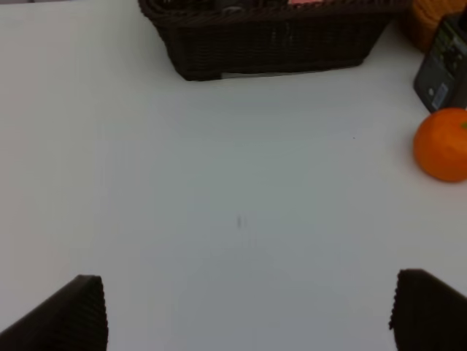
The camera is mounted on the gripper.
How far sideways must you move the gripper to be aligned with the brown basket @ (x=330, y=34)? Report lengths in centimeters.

Close to 10.4cm to the right.

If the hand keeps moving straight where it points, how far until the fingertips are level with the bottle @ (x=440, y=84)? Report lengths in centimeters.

About 38.7cm.

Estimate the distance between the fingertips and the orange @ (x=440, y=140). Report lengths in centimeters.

Close to 38.2cm.

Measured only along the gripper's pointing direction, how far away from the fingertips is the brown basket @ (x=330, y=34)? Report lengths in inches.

16.7in more.

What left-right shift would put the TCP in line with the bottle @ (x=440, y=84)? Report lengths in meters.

Looks like 0.221m to the right.

